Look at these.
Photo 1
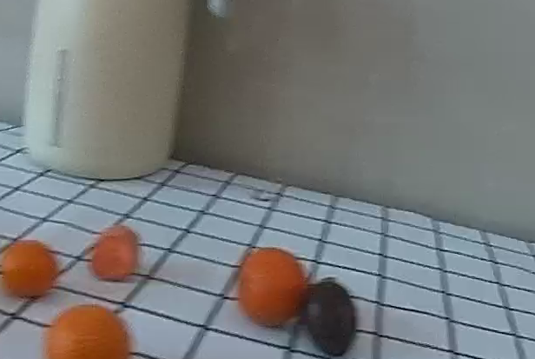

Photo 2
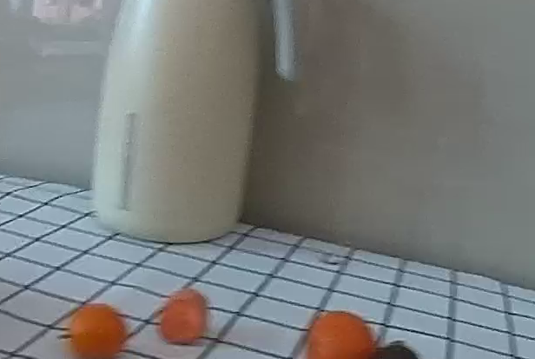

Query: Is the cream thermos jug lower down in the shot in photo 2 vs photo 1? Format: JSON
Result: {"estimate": "yes"}
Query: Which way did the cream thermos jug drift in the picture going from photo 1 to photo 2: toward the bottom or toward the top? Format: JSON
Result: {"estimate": "toward the bottom"}
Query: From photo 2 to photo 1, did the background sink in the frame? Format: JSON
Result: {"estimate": "no"}
